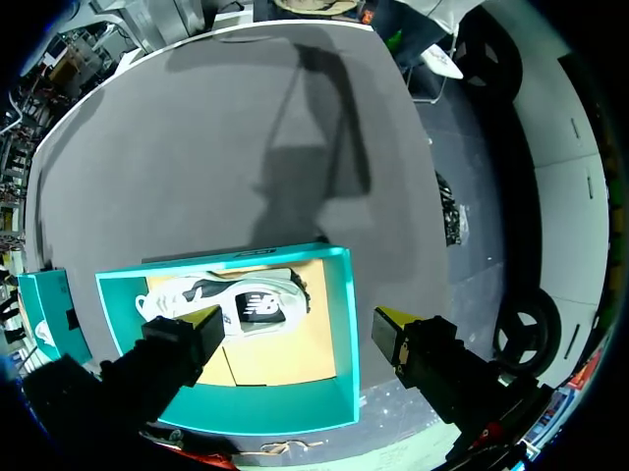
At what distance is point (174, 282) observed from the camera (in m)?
0.28

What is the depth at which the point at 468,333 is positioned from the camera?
1289mm

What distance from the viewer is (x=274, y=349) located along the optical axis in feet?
1.14

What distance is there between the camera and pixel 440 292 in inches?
15.43

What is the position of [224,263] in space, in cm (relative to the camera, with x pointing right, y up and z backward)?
(-8.9, -3.1, -21.0)

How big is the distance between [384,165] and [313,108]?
0.18m

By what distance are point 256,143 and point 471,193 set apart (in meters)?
1.69

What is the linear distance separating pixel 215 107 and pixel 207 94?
0.05 m

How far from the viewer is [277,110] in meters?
0.35

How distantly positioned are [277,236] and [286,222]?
0.096ft

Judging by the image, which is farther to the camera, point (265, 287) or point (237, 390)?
point (237, 390)

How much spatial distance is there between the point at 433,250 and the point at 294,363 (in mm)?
370

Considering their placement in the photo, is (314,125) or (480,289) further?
(480,289)

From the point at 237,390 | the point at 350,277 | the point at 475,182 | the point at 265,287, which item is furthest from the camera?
the point at 475,182

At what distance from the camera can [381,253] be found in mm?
374

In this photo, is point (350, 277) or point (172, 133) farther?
point (172, 133)

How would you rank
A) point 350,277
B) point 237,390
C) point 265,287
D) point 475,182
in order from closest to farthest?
point 350,277, point 265,287, point 237,390, point 475,182

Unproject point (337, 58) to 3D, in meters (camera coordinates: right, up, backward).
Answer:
(0.073, 0.430, -0.366)

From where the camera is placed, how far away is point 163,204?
0.33m

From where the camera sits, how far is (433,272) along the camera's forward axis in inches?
15.32

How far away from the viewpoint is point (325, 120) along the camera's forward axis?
0.36m

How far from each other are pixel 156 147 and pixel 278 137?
0.872 ft

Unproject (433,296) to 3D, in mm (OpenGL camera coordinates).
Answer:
(282, -139, -390)
